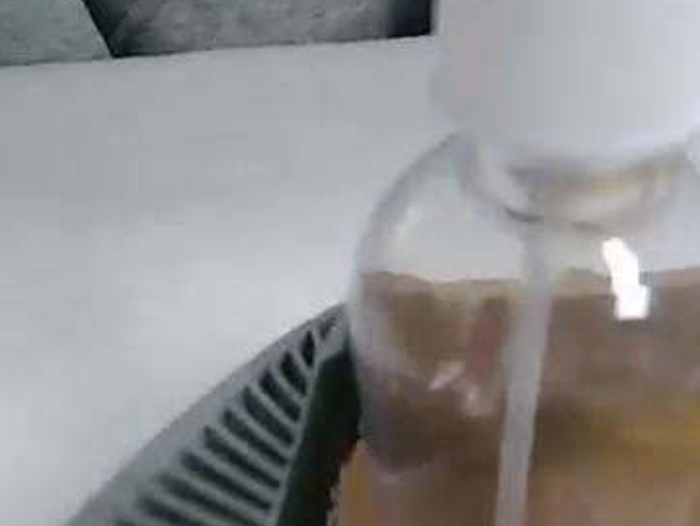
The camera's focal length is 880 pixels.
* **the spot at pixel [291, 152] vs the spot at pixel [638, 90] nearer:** spot at pixel [638, 90]
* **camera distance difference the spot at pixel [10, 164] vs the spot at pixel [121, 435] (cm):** 7.7
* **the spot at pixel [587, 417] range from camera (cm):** 10.3
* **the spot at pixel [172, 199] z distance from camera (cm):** 28.2
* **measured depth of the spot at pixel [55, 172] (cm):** 29.6
